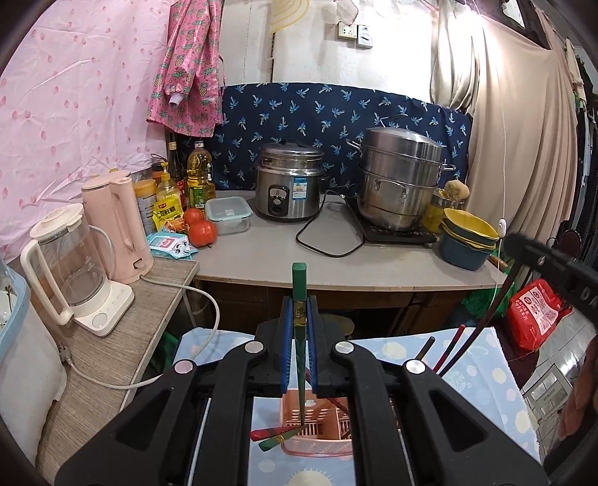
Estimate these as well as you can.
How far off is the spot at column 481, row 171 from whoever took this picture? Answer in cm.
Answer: 77 centimeters from the camera.
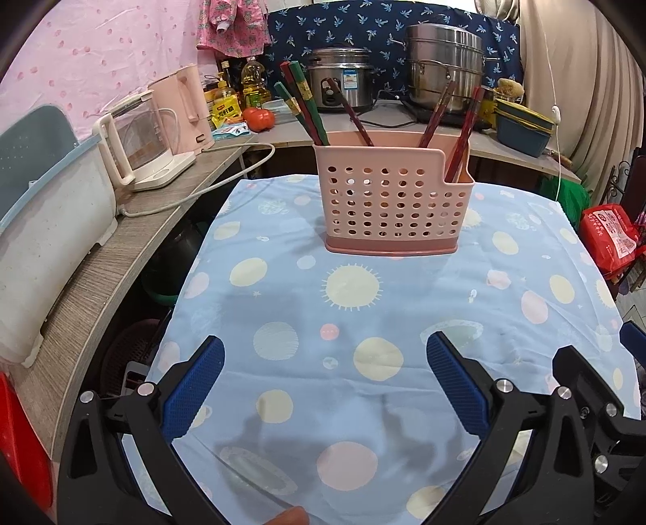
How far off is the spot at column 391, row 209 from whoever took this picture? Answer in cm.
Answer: 27 centimeters from the camera.
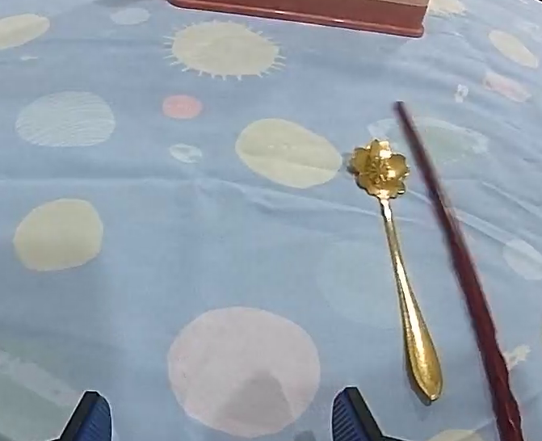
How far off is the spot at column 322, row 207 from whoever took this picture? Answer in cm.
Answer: 21 centimeters from the camera.
